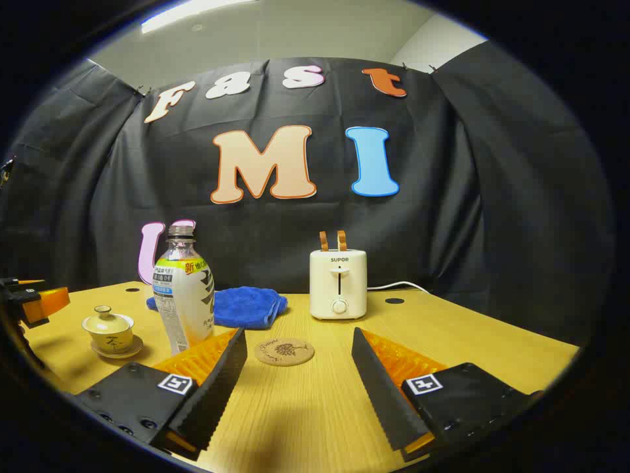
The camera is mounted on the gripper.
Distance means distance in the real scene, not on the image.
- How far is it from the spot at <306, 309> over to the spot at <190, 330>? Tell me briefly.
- approx 42.5 centimetres
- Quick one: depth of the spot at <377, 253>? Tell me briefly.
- It's roughly 71.1 centimetres from the lens.
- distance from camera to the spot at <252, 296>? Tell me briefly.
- Its depth is about 53.2 centimetres.
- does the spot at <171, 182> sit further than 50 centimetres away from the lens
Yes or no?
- Yes
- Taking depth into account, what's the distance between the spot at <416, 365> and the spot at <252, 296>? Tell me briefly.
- It comes to 51.1 centimetres.
